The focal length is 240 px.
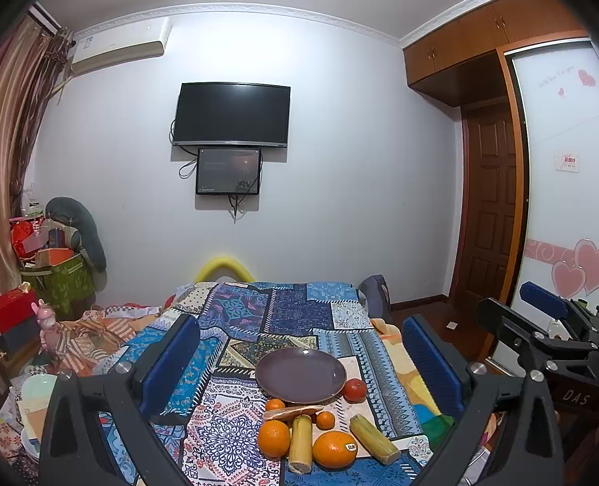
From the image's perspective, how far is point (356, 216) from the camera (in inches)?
68.41

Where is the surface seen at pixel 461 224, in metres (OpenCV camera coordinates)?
(1.553, -0.187, 1.958)

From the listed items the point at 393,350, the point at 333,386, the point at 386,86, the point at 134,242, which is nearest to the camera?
the point at 333,386

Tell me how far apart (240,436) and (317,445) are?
13.0 centimetres

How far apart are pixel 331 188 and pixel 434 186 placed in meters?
1.027

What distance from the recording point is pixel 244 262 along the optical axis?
1585 millimetres

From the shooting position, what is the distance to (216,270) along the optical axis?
1517 millimetres

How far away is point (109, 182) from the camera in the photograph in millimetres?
1218

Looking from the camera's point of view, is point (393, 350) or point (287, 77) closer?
point (393, 350)

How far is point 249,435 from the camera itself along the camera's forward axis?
0.301 meters

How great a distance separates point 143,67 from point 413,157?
2.229 metres

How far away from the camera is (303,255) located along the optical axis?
1684mm

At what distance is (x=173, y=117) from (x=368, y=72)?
1.501 metres

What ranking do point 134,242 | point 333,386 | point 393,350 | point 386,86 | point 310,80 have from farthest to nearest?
point 386,86 → point 310,80 → point 134,242 → point 393,350 → point 333,386

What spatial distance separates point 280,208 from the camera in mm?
1581

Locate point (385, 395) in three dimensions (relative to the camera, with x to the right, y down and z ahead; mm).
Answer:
(180, 317, 413)

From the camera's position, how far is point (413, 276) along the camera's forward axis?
201.5 cm

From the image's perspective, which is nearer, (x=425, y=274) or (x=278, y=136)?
(x=278, y=136)

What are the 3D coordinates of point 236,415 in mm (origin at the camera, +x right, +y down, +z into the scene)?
(-116, 313, 349)

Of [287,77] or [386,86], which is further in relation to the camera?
[386,86]

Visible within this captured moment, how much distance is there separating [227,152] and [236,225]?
1.536ft

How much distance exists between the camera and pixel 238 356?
1.718ft

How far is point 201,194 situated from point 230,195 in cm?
18.7
